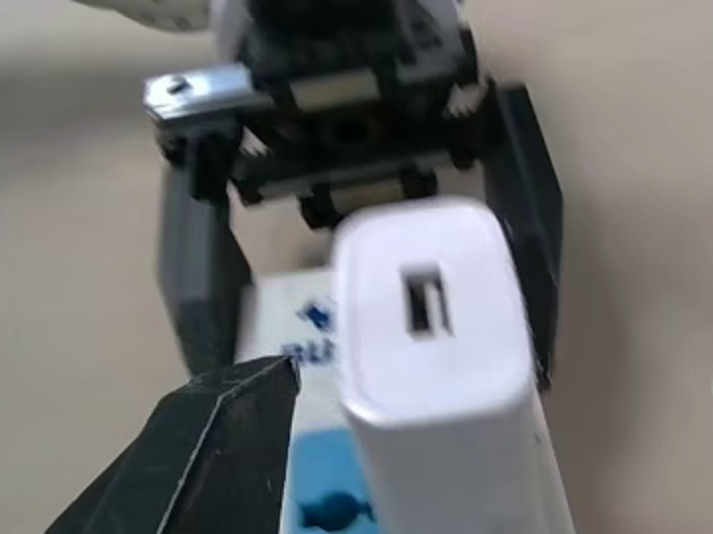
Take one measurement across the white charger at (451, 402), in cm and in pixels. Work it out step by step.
Actual size ≈ 2.0 cm
Edge pixels: (345, 412), (533, 395)
Size in pixels = √((533 − 345)² + (412 − 395)²) = 189 px
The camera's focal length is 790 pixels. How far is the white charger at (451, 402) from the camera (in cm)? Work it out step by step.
Depth = focal length × actual size ÷ size in pixels = 790 × 2.0 ÷ 189 = 8.4 cm
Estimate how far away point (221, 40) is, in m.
0.18
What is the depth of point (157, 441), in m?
0.07
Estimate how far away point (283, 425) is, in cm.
10.4
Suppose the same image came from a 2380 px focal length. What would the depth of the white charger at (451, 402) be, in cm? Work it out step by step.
Depth = focal length × actual size ÷ size in pixels = 2380 × 2.0 ÷ 189 = 25.2 cm
